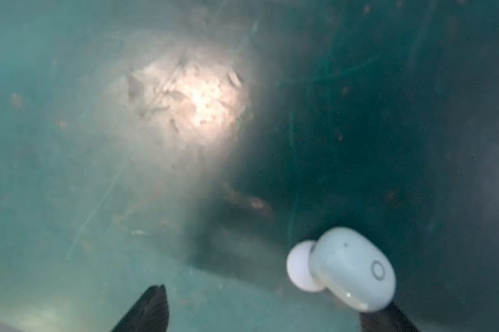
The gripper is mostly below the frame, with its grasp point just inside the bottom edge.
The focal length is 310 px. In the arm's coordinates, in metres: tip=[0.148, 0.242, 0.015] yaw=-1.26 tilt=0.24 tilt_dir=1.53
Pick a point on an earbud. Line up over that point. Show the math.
Earbud: at (343, 270)
Going straight down, the gripper lands at: (280, 285)
Offset right in the picture ≈ 0.017 m
Offset up in the picture ≈ 0.022 m
Picture right, in the arm's axes = (cos(yaw), sin(yaw)) = (cos(-1.26), sin(-1.26)) = (0.306, -0.952)
Picture up, in the arm's axes = (-sin(yaw), cos(yaw)) = (0.952, 0.306)
Move = offset right × picture right + offset up × picture up = 0.017 × (0.306, -0.952) + 0.022 × (0.952, 0.306) = (0.026, -0.009) m
New position = tip + move = (0.148, 0.242) + (0.026, -0.009) = (0.174, 0.233) m
Distance to move = √(0.026² + (-0.009)²) = 0.028 m
Lined up before the move (within 0.02 m)? 0.028 ≥ 0.02, so no
